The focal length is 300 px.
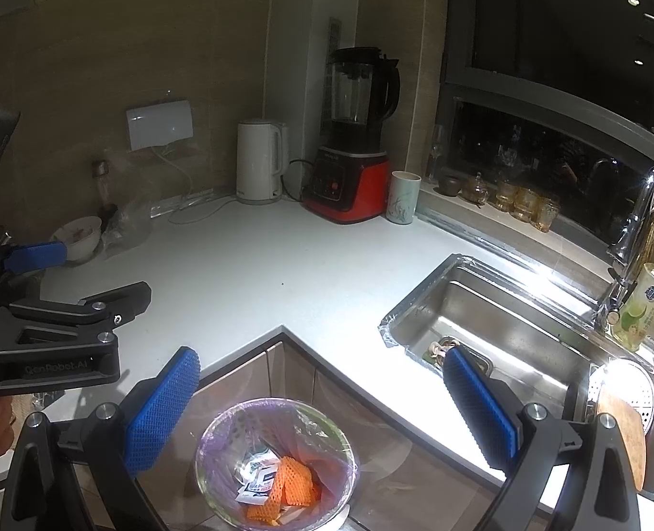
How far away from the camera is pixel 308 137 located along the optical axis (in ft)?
2.76

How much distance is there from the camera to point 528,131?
2.239 ft

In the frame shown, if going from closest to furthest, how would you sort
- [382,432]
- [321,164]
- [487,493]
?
1. [487,493]
2. [382,432]
3. [321,164]

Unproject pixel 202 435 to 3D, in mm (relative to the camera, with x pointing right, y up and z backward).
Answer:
(-227, -314, -445)

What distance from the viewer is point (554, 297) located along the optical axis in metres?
0.58

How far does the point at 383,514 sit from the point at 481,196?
2.989 ft

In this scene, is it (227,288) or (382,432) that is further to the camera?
(227,288)

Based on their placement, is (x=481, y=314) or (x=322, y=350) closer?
(x=322, y=350)

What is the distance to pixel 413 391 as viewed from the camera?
38.0 centimetres

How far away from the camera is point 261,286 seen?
55.2cm

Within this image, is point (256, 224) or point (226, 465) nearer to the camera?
point (226, 465)

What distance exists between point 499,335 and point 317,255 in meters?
0.53

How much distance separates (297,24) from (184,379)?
0.94m

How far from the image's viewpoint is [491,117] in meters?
0.75

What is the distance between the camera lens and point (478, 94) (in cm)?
73.3

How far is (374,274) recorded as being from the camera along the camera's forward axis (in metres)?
0.62

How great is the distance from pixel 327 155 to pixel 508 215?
0.56m

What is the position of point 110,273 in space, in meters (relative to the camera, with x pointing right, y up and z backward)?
(-0.482, -0.019, -0.534)

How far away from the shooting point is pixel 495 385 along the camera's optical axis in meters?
0.08

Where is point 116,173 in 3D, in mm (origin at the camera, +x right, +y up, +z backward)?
(-562, 247, -619)

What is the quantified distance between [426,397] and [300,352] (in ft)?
0.72

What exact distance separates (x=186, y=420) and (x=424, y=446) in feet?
1.22

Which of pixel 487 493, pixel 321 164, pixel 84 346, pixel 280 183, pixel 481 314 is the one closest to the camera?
pixel 84 346
